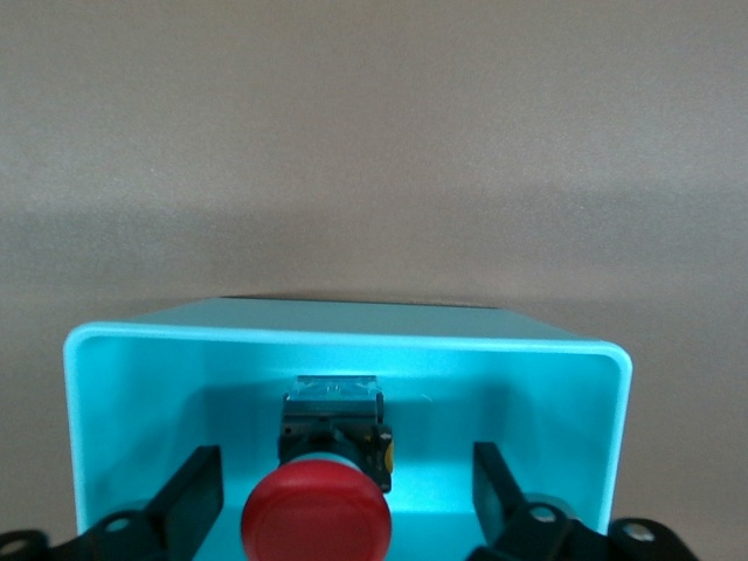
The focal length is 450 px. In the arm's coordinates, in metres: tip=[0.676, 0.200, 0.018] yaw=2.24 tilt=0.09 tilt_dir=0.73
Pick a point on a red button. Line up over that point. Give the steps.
Red button: at (316, 511)
Going straight down, the gripper lands at: (352, 422)
Offset right in the image ≈ -0.004 m
Offset up in the image ≈ 0.017 m (measured in the arm's xy plane; from this camera angle, the point appears below the landing spot)
Image right, in the arm's axes = (cos(yaw), sin(yaw)) = (cos(2.24), sin(2.24)) = (-0.620, 0.784)
Image up, in the arm's axes = (-sin(yaw), cos(yaw)) = (-0.784, -0.620)
Move = offset right × image right + offset up × image up = -0.004 × (-0.620, 0.784) + 0.017 × (-0.784, -0.620) = (-0.011, -0.014) m
Goal = tip + move = (0.676, 0.200) + (-0.011, -0.014) = (0.665, 0.186) m
Length of the move = √((-0.011)² + (-0.014)²) = 0.018 m
Already lined up (within 0.02 m)? 0.018 < 0.02, so yes
